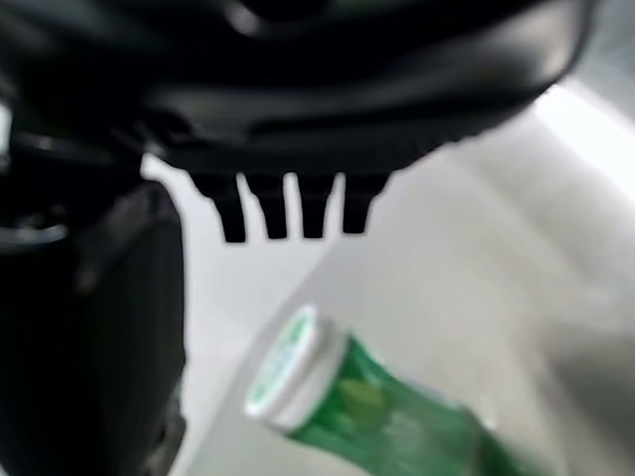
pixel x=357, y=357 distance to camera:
13.8 cm
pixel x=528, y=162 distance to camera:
27.8 cm
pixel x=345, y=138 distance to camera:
6.6 cm
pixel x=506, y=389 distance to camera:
17.6 cm
